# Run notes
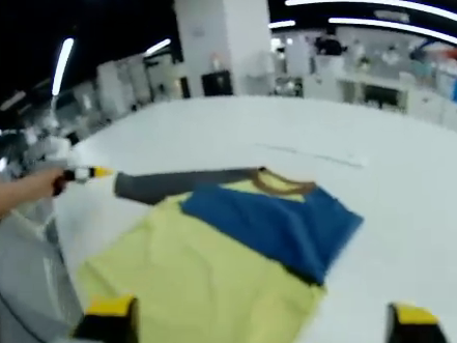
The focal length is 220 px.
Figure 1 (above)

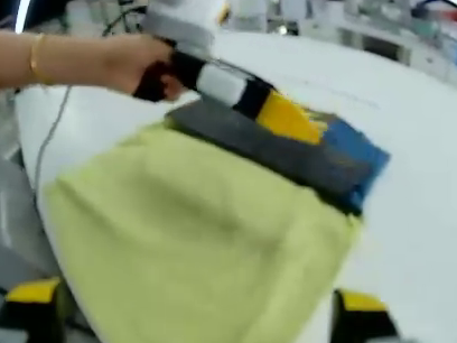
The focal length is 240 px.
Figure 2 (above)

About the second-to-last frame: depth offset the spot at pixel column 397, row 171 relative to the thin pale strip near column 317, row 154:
-4.9 inches
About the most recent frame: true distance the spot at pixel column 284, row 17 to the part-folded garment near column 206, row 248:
104.2 inches
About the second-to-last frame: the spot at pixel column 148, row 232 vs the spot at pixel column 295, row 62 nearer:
The spot at pixel column 148, row 232
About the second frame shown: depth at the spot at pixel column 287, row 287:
6.9 inches
